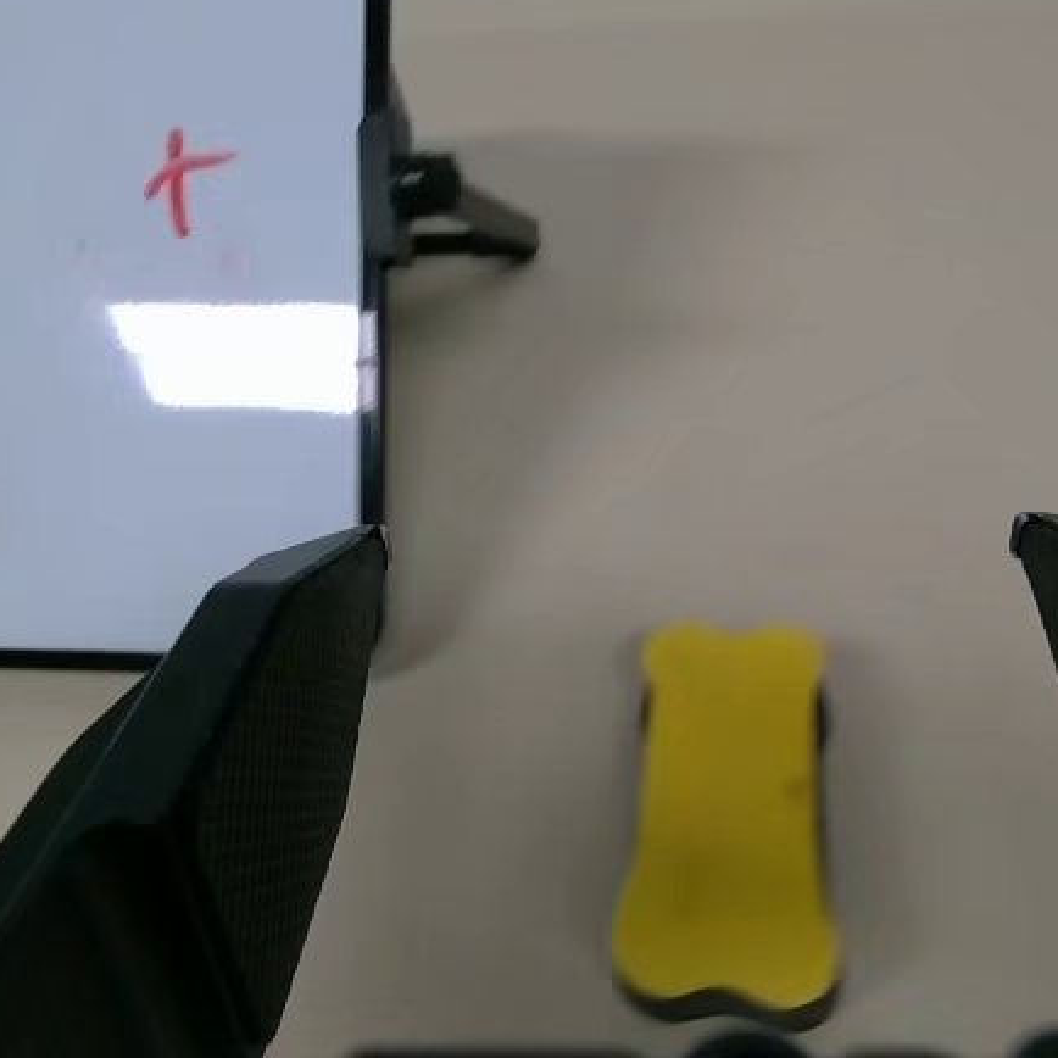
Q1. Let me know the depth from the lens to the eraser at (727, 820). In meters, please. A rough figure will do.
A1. 0.19

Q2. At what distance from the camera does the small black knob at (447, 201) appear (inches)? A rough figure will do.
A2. 9

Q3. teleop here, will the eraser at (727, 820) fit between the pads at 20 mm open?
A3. no

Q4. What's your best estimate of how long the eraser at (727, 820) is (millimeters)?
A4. 75

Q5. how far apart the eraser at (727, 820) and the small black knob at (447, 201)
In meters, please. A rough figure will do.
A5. 0.15

